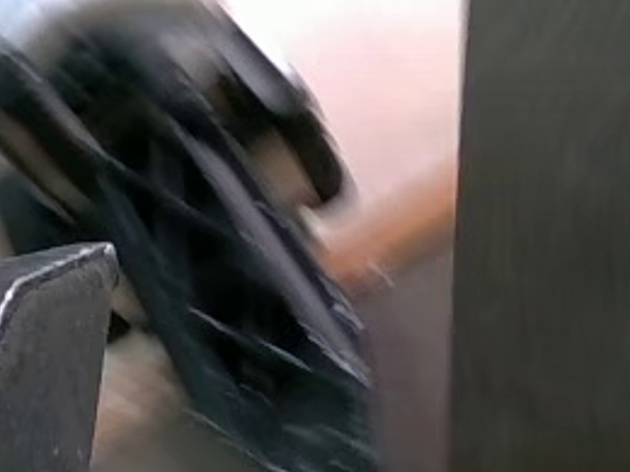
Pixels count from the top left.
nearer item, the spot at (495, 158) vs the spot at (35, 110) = spot at (495, 158)
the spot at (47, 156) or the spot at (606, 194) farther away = spot at (47, 156)
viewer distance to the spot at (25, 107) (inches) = 6.3
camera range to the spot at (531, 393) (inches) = 3.8
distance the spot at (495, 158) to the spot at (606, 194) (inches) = 0.4
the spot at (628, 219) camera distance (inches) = 3.4
